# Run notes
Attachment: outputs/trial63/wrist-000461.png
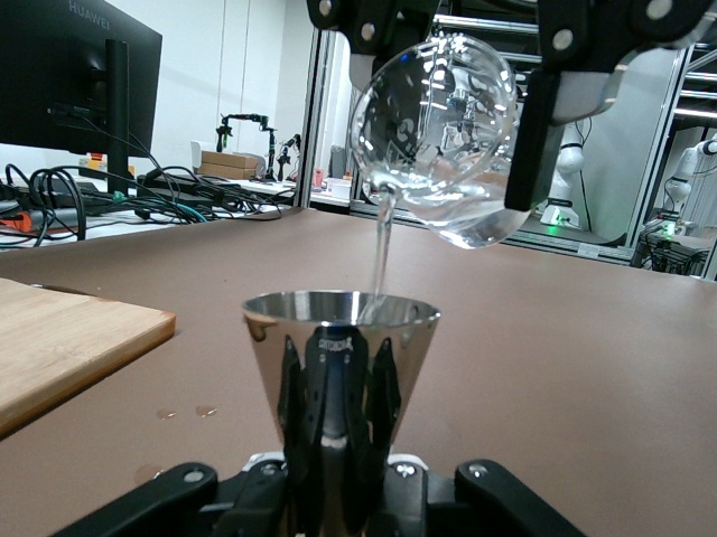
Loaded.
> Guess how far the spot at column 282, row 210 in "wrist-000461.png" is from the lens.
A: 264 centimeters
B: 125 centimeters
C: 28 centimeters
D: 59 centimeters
B
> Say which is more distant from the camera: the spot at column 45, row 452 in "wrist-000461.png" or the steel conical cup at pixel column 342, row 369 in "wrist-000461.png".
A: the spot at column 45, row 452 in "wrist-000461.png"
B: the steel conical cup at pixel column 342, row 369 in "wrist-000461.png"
A
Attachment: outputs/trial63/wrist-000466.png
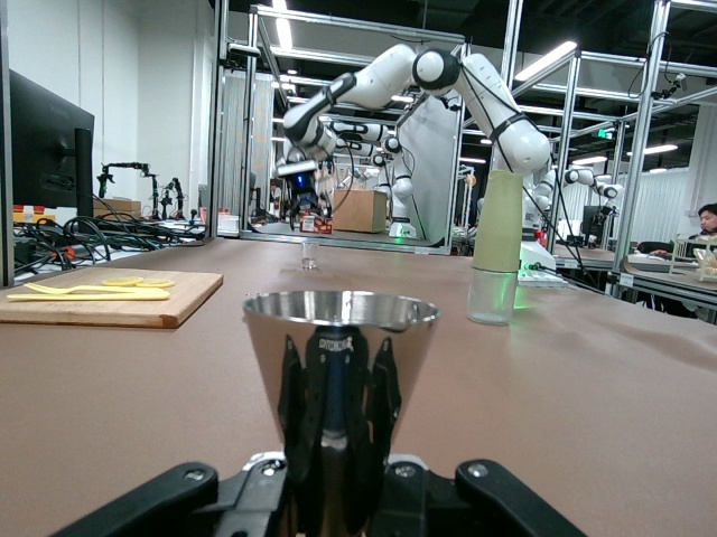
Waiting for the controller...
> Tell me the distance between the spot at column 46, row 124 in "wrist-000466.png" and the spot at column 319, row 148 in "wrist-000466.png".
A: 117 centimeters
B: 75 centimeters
B
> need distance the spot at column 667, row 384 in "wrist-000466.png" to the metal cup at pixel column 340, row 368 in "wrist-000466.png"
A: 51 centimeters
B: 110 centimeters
A
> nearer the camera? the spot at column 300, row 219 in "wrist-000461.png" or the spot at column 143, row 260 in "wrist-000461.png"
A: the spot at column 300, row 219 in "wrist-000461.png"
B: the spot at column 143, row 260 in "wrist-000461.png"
B
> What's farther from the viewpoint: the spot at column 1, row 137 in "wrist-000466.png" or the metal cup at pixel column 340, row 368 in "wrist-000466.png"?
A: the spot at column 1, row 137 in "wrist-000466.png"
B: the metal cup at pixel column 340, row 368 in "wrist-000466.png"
A
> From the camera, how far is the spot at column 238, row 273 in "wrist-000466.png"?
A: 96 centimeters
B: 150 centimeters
A
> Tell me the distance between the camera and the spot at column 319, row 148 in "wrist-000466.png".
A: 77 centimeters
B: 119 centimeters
B
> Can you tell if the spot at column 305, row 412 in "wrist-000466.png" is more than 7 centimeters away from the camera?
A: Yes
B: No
A
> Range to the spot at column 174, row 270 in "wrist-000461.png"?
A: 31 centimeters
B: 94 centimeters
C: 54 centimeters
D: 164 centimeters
C
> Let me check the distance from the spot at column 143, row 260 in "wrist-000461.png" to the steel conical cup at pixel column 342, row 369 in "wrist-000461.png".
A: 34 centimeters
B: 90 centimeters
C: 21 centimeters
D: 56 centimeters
D
